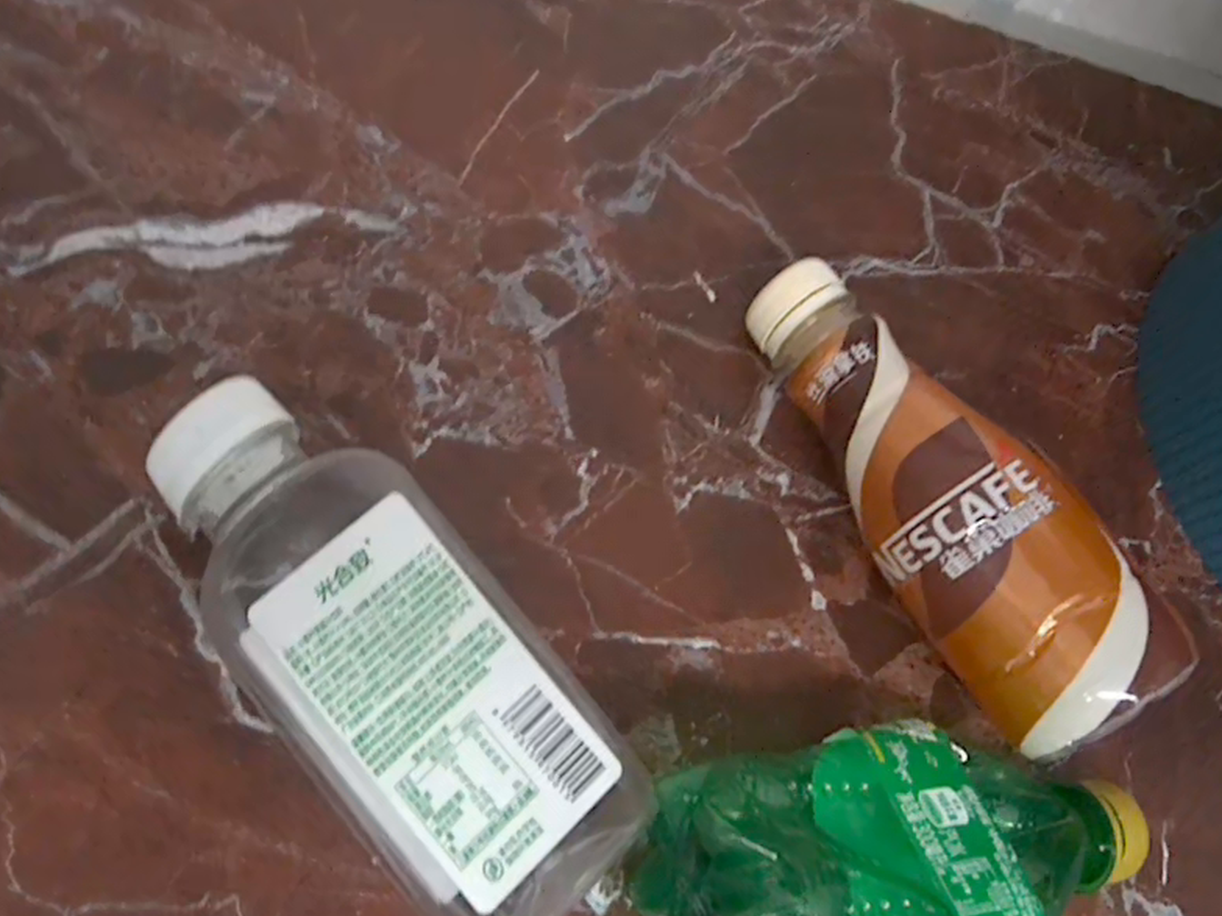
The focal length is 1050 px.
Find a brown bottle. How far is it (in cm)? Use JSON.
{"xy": [1030, 606], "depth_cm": 30.5}
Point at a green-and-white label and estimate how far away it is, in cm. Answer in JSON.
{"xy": [458, 743], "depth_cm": 26.9}
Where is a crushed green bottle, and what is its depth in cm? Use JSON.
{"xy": [874, 860], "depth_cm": 28.9}
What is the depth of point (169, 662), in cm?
29.8
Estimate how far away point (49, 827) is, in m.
0.279
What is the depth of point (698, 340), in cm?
37.2
